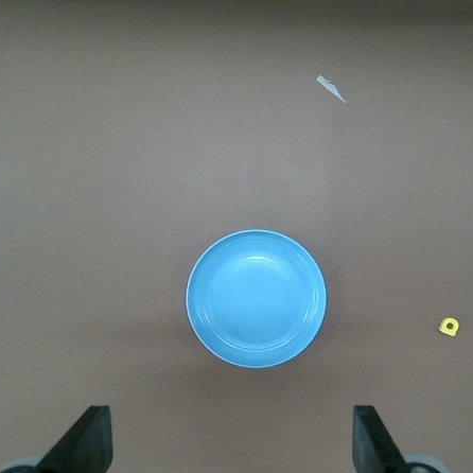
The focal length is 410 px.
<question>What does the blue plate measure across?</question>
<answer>0.197 meters</answer>
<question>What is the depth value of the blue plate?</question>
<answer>0.597 meters</answer>
